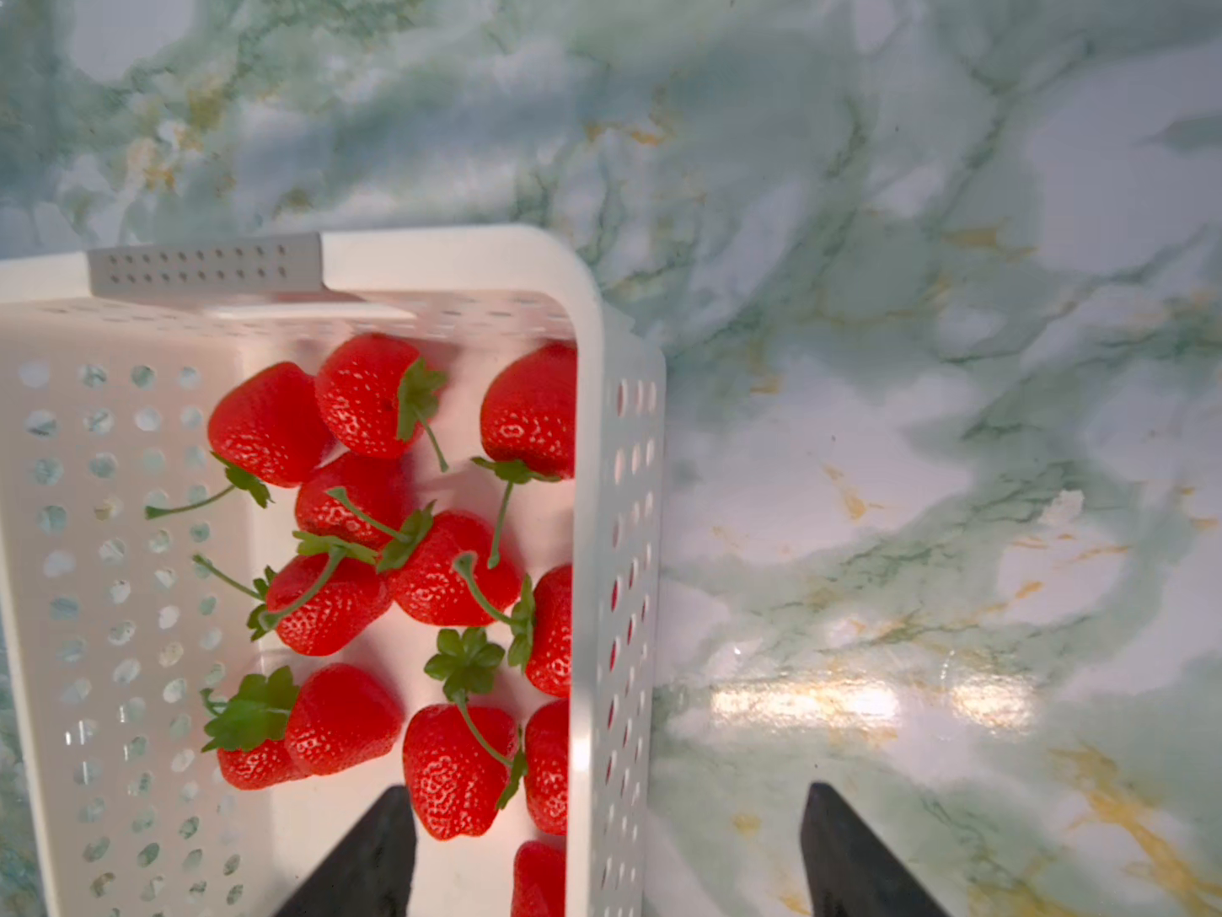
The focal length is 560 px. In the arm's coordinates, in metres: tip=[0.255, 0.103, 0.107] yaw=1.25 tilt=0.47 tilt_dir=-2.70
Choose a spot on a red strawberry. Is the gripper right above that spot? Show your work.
Red strawberry: at (541, 861)
Spot straight below the gripper: (693, 622)
Error right in the image ≈ -0.052 m
Error up in the image ≈ -0.089 m
Image right, in the arm's axes = (cos(yaw), sin(yaw)) = (cos(1.25), sin(1.25)) = (0.315, 0.949)
Image up, in the arm's axes = (-sin(yaw), cos(yaw)) = (-0.949, 0.315)
Move = error right * image right + error up * image up = -0.052 * (0.315, 0.949) + (-0.089) * (-0.949, 0.315) = (0.068, -0.077) m
Target = tip + move = (0.255, 0.103) + (0.068, -0.077) = (0.323, 0.026) m
Distance to move = sqrt(0.068^2 + (-0.077)^2) = 0.103 m
Lined up (within 0.02 m)? 0.103 >= 0.02, so no
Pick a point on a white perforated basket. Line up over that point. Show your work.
White perforated basket: at (109, 342)
Spot straight below the gripper: (693, 622)
Error right in the image ≈ -0.199 m
Error up in the image ≈ 0.086 m
Image right, in the arm's axes = (cos(yaw), sin(yaw)) = (cos(1.25), sin(1.25)) = (0.315, 0.949)
Image up, in the arm's axes = (-sin(yaw), cos(yaw)) = (-0.949, 0.315)
Move = error right * image right + error up * image up = -0.199 * (0.315, 0.949) + 0.086 * (-0.949, 0.315) = (-0.144, -0.162) m
Target = tip + move = (0.255, 0.103) + (-0.144, -0.162) = (0.111, -0.059) m
Distance to move = sqrt((-0.144)^2 + (-0.162)^2) = 0.217 m
Lined up before the move (within 0.02 m)? 0.217 >= 0.02, so no
